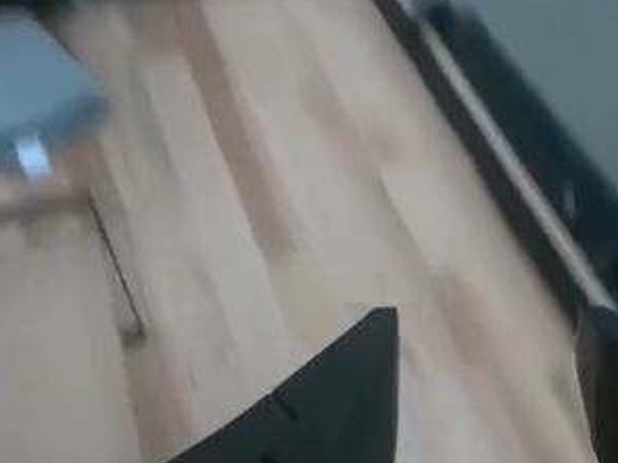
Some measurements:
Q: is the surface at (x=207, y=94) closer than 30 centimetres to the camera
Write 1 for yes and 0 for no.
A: 0
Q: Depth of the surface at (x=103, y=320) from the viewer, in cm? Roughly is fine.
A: 40 centimetres
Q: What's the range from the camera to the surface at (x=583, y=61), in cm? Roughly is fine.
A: 208 centimetres
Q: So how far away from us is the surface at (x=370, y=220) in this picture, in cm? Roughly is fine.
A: 62 centimetres
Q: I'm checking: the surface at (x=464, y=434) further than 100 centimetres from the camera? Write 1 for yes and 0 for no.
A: 0
